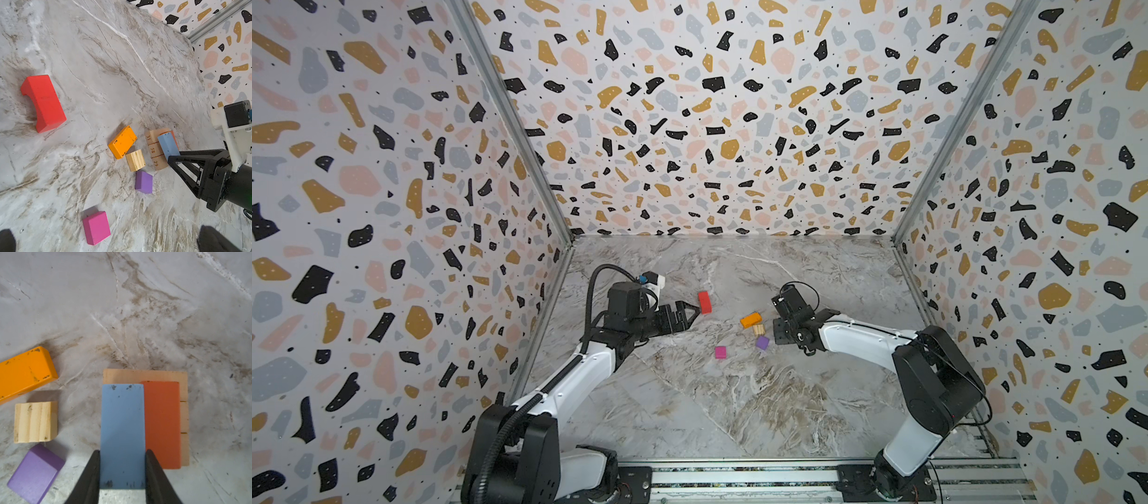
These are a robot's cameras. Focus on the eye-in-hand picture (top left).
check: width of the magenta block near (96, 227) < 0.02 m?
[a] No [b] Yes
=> a
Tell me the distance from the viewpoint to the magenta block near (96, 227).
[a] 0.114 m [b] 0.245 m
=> b
